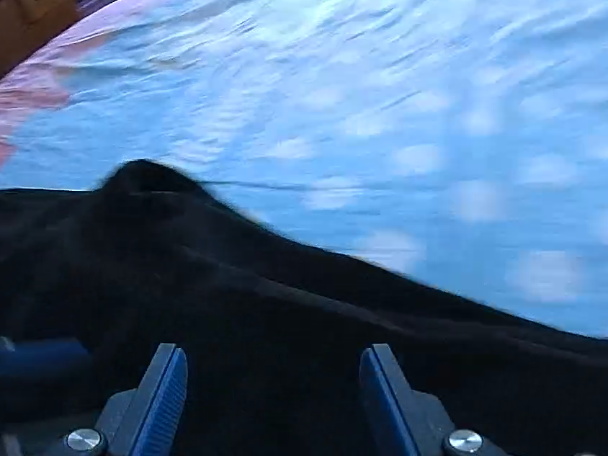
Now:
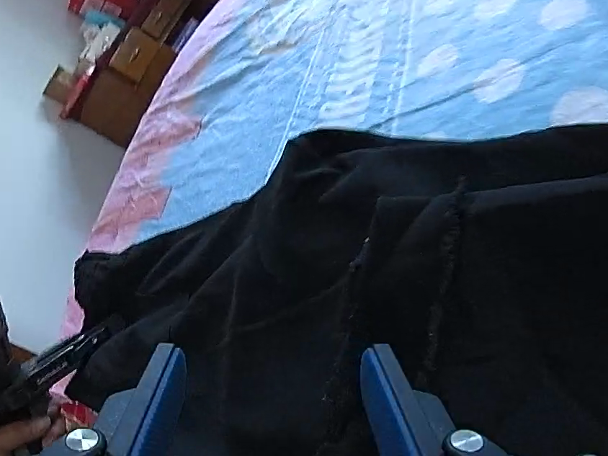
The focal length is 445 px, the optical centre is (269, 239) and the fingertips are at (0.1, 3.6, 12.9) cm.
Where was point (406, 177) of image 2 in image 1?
[212, 239]
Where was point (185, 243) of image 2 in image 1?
[12, 211]
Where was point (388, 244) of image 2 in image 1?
[180, 293]
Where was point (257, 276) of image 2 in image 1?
[60, 269]
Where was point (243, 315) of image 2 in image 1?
[40, 300]
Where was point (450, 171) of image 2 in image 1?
[246, 250]
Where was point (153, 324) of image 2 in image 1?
out of view
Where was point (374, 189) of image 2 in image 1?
[182, 237]
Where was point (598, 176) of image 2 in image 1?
[363, 309]
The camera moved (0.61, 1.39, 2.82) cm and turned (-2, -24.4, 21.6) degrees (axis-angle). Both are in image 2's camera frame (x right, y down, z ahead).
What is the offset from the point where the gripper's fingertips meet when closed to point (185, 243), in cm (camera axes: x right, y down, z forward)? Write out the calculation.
In image 1: (12, 211)
Lens distortion: too large to triangulate
Depth ≈ 37.2 cm
Right of the camera = (x − centre x) × depth ÷ focal length = (185 − 269) × 37.2 ÷ 445 = -7.0 cm
Down from the camera = (y − centre y) × depth ÷ focal length = (243 − 239) × 37.2 ÷ 445 = 0.3 cm
From the fingertips = (right, down, depth) − fingertips = (-7.0, 0.3, 37.2) − (0.1, 3.6, 12.9) = (-7.1, -3.3, 24.3) cm
Between the fingers? no
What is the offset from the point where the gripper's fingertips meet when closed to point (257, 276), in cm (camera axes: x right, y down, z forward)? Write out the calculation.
In image 1: (60, 269)
Lens distortion: too large to triangulate
Depth ≈ 26.1 cm
Right of the camera = (x − centre x) × depth ÷ focal length = (257 − 269) × 26.1 ÷ 445 = -0.7 cm
Down from the camera = (y − centre y) × depth ÷ focal length = (276 − 239) × 26.1 ÷ 445 = 2.2 cm
From the fingertips = (right, down, depth) − fingertips = (-0.7, 2.2, 26.1) − (0.1, 3.6, 12.9) = (-0.8, -1.4, 13.2) cm
Between the fingers? no
